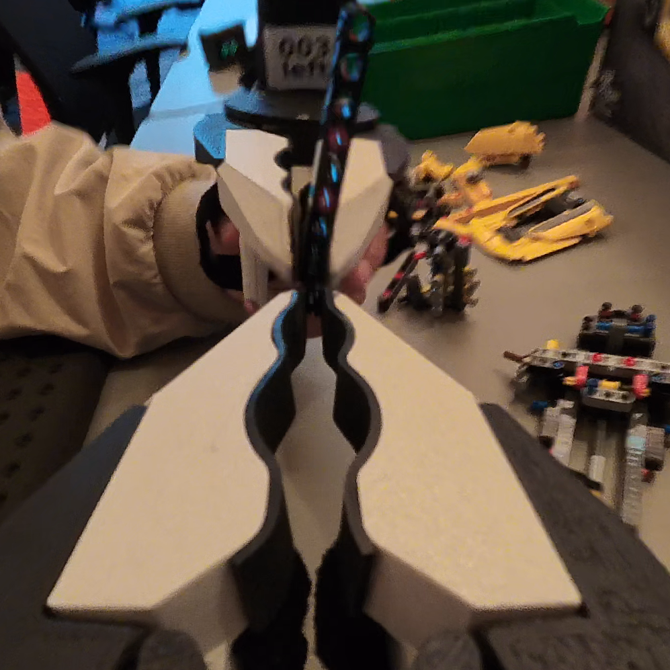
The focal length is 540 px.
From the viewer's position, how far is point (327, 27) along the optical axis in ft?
0.85

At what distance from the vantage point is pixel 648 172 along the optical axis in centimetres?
50.3

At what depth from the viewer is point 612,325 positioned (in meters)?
0.32

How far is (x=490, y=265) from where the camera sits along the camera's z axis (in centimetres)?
42.8

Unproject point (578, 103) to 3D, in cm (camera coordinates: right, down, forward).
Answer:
(25.8, -24.5, 59.9)

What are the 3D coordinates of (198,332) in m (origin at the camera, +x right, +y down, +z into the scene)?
(-0.103, -0.001, 0.404)

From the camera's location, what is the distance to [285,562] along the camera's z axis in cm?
8.2

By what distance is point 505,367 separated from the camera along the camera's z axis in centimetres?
34.6

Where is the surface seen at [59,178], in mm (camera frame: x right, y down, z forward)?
(-199, -112, 389)

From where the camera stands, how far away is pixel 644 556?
0.07m

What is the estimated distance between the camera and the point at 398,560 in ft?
0.22

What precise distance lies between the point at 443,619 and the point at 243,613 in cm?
2.6

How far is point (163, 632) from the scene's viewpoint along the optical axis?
0.06 meters
